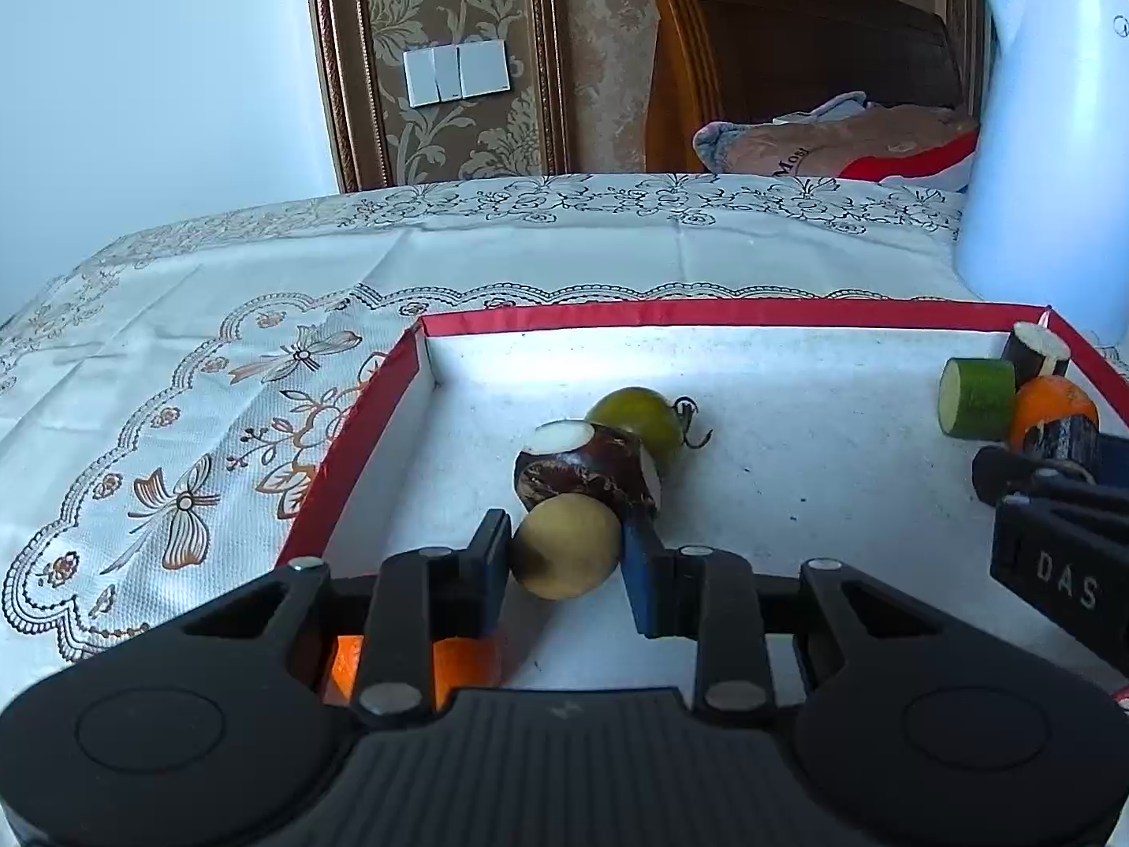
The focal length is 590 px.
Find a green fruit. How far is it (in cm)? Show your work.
Location: (639, 411)
Opposite edges: (607, 395), (680, 447)
Size in the image = √((680 - 607)² + (447 - 395)²) = 90 px
Actual size ≈ 3.1 cm
Distance = focal length × actual size / size in the image = 590 × 3.1 / 90 = 20.3 cm
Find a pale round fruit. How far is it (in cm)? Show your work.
Location: (568, 542)
Opposite edges: (536, 595), (596, 500)
Size in the image = √((596 - 536)² + (595 - 500)²) = 112 px
Actual size ≈ 2.9 cm
Distance = focal length × actual size / size in the image = 590 × 2.9 / 112 = 15.3 cm
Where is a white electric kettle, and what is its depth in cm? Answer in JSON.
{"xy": [1054, 201], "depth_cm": 25.0}
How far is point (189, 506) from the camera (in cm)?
20.5
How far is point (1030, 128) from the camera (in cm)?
24.8
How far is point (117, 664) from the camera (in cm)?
5.3
